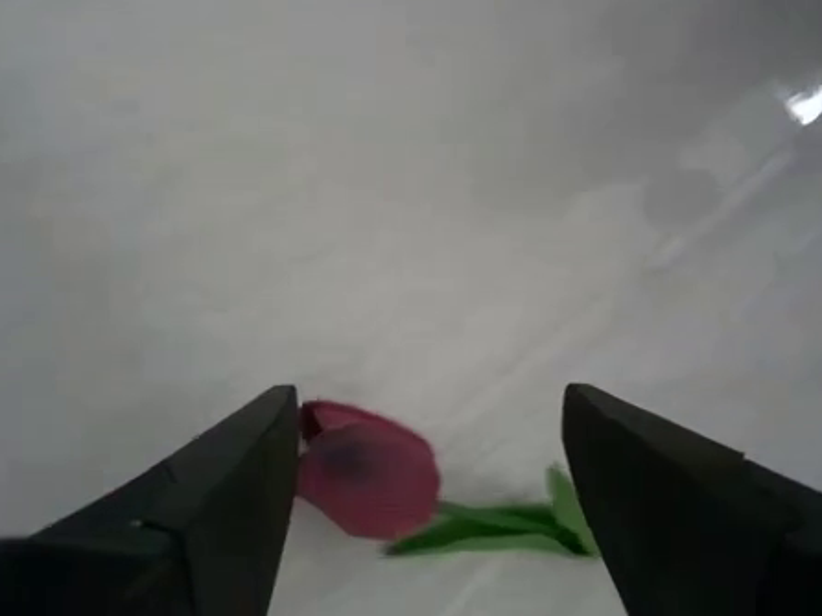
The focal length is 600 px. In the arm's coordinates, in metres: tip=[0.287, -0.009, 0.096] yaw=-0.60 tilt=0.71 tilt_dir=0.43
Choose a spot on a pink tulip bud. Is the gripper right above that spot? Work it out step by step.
Pink tulip bud: at (367, 469)
Spot straight below the gripper: (326, 424)
Gap right in the picture ≈ 0.011 m
Gap up in the picture ≈ -0.012 m
Picture right, in the arm's axes = (cos(yaw), sin(yaw)) = (cos(-0.60), sin(-0.60)) = (0.825, -0.565)
Picture up, in the arm's axes = (-sin(yaw), cos(yaw)) = (0.565, 0.825)
Move = gap right × picture right + gap up × picture up = 0.011 × (0.825, -0.565) + (-0.012) × (0.565, 0.825) = (0.002, -0.016) m
Goal = tip + move = (0.287, -0.009) + (0.002, -0.016) = (0.289, -0.025) m
Distance to move = √(0.002² + (-0.016)²) = 0.016 m
Lined up (within 0.02 m)? 0.016 < 0.02, so yes
